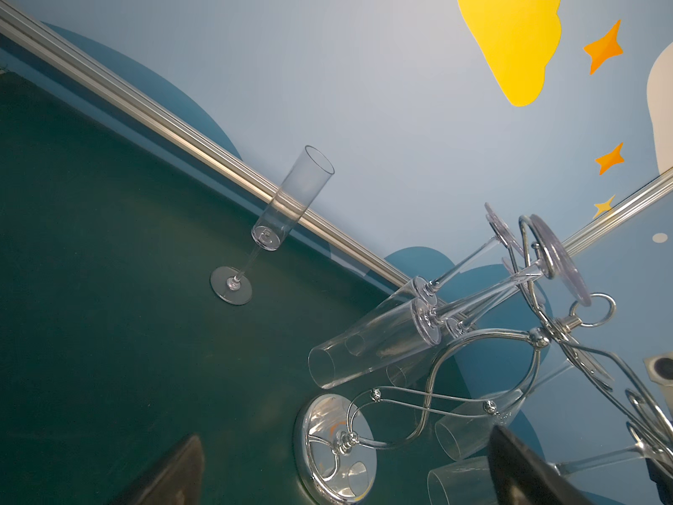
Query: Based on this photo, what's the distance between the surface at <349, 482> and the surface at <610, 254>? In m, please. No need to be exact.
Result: 0.86 m
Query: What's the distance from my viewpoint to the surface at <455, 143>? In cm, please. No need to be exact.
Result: 60 cm
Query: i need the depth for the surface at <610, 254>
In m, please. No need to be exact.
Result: 0.74 m
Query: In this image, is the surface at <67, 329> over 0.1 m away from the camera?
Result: yes
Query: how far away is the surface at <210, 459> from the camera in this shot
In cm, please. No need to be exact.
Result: 29 cm
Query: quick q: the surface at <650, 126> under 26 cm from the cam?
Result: no
